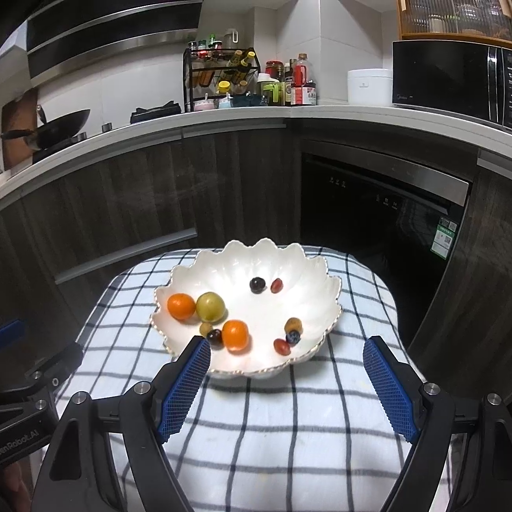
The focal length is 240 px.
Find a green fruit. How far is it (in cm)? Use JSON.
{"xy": [209, 305], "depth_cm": 35.6}
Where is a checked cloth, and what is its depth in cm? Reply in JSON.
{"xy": [306, 438], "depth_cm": 23.0}
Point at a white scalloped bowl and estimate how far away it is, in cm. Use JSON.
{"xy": [310, 292], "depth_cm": 40.6}
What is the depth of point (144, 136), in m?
0.543
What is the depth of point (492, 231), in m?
0.327
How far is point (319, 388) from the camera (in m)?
0.285
